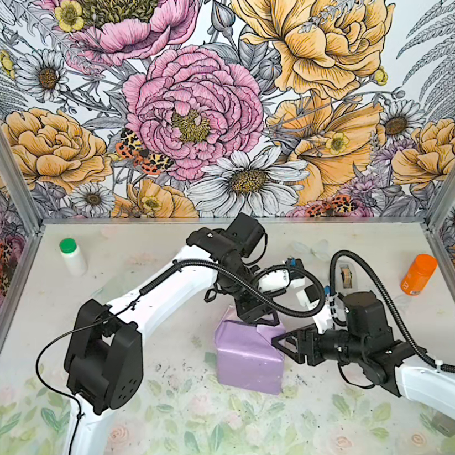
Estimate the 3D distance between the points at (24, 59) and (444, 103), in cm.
98.1
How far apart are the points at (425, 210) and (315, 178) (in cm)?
37.8
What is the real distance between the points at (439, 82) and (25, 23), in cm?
92.1
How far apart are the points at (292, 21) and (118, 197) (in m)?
0.654
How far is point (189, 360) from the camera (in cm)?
95.9
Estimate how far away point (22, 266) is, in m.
1.201
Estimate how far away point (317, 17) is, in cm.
87.4
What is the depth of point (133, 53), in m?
0.920
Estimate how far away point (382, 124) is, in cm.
105.8
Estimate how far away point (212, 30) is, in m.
0.890
